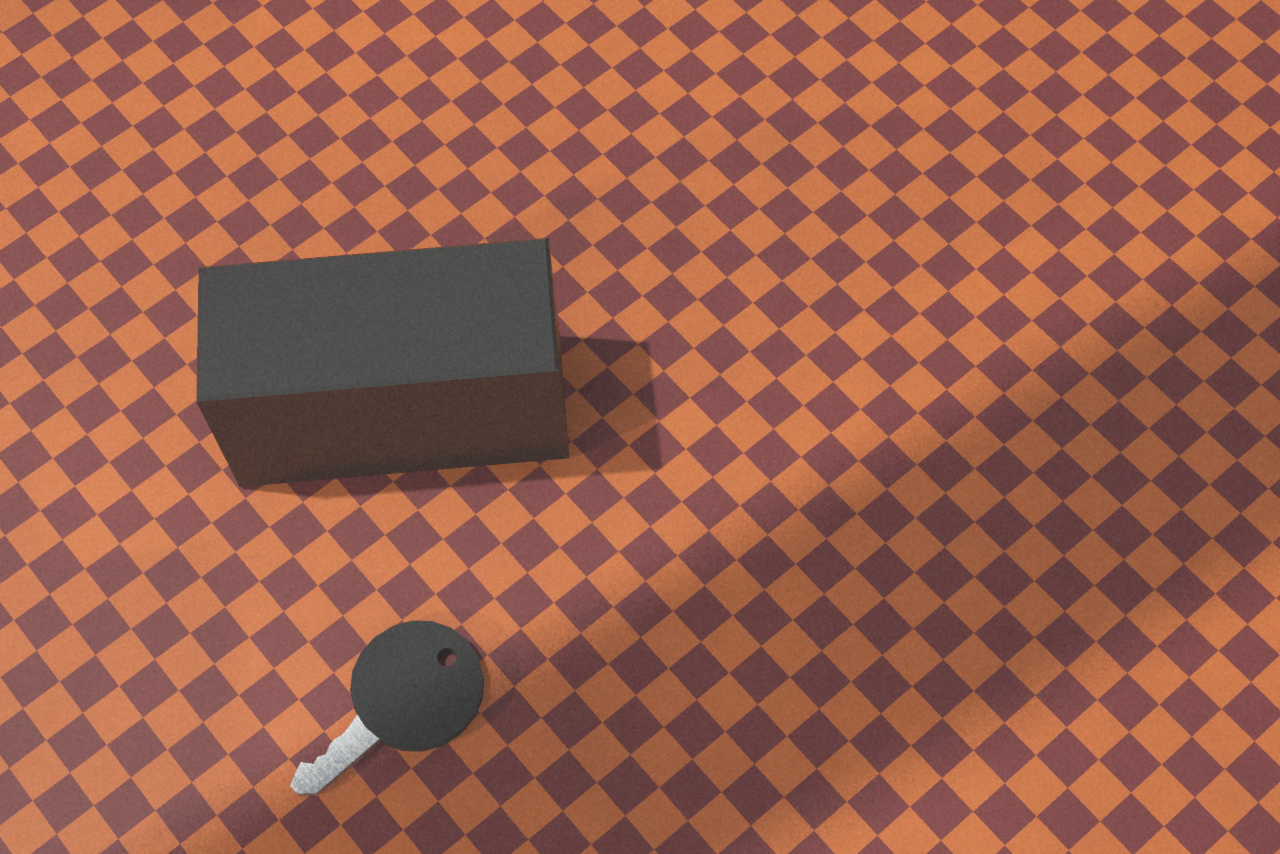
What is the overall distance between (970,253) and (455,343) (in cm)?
12.8

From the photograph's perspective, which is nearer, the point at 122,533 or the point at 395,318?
the point at 395,318

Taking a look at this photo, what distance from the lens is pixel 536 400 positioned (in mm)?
383

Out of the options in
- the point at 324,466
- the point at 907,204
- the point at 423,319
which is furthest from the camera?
the point at 907,204

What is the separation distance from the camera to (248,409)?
14.76 inches

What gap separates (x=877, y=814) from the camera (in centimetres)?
37.5

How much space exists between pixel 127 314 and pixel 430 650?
0.110 m

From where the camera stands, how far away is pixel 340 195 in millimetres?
440

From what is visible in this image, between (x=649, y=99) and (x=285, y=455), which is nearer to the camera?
(x=285, y=455)

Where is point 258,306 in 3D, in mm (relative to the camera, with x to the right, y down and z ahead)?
(-77, -24, 378)

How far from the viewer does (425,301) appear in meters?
0.378

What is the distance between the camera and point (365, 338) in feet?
1.229

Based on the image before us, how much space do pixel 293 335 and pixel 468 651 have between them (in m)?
0.074

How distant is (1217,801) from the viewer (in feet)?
1.229

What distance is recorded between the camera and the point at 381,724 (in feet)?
1.250

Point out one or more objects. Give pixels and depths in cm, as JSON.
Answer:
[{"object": "key", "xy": [402, 699], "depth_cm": 38.3}]

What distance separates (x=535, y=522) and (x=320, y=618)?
50 mm

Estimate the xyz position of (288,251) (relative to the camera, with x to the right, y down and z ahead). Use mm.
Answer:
(-81, -40, 434)
